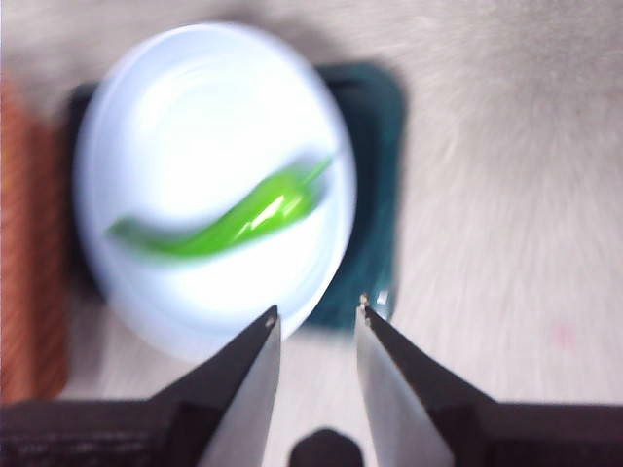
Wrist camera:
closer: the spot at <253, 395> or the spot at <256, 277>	The spot at <253, 395>.
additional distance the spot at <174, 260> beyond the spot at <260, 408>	17.8 cm.
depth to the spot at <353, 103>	24.5 cm.
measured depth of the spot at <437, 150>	23.1 cm.
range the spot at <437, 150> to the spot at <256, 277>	13.4 cm.
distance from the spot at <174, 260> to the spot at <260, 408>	19.5 cm.
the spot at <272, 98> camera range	25.1 cm.
